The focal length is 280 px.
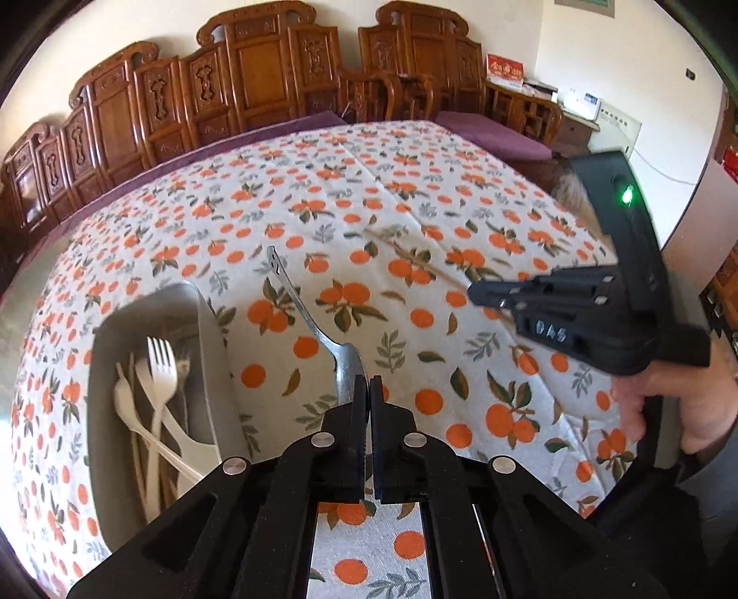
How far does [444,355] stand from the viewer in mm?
221

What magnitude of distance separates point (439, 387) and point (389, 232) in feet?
0.613

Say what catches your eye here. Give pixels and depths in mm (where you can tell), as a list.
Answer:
- grey tray (210, 350): 174 mm
- metal spoon (318, 330)

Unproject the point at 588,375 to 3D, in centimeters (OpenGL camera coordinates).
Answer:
(20.8, -5.8, -20.4)

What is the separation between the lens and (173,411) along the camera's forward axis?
0.169 m

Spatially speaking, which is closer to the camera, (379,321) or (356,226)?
(379,321)

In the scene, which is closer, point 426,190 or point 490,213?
point 490,213

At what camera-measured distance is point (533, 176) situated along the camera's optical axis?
93.5 centimetres

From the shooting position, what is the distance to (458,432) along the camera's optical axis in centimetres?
18.3

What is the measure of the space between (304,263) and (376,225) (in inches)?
3.91

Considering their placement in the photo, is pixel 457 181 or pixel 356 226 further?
pixel 457 181

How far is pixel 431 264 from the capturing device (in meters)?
0.283

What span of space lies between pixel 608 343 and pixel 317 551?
0.660 ft

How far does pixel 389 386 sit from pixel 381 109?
0.864 m

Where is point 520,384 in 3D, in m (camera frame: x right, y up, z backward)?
(0.124, -0.059, -0.203)

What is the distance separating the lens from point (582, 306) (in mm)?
112

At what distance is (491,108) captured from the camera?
1128mm

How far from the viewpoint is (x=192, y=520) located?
4.5cm
